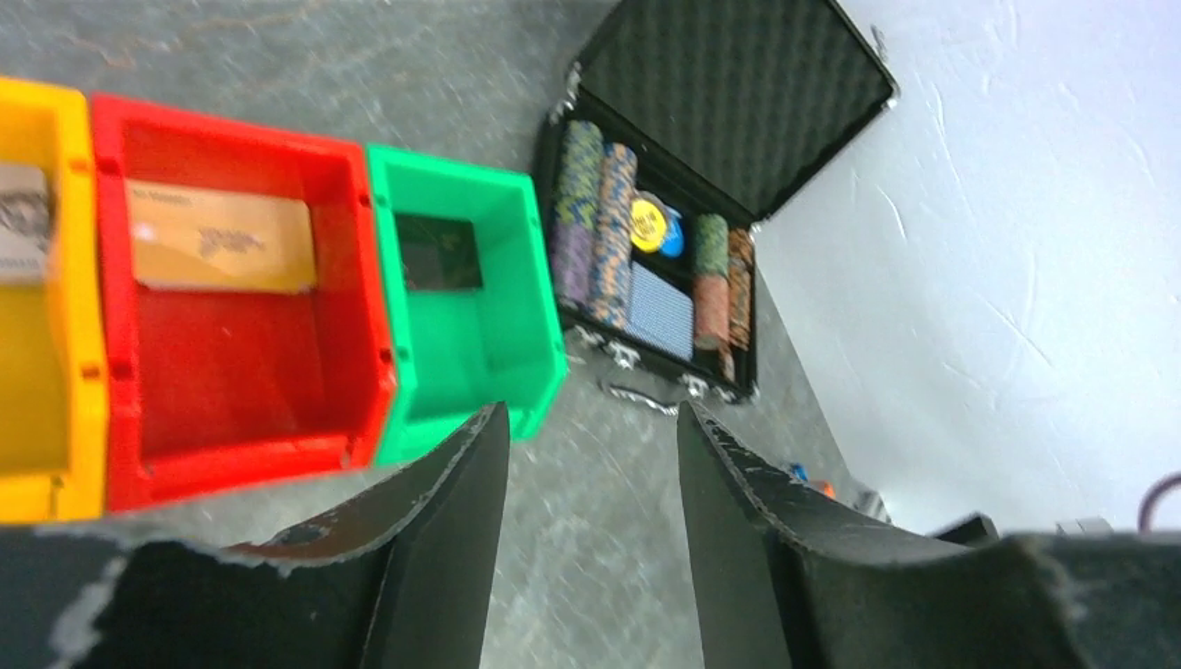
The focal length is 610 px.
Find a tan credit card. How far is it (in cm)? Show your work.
Position in the image: (219, 240)
Endpoints: (219, 289), (222, 191)
Size in the image = √((222 - 219)² + (289 - 191)²) = 98 px
True size ≈ 5.6 cm
Distance from the camera = focal length × true size / size in the image = 610 × 5.6 / 98 = 34.9 cm
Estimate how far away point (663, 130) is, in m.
0.603
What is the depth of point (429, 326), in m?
0.425
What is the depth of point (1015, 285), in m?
0.644
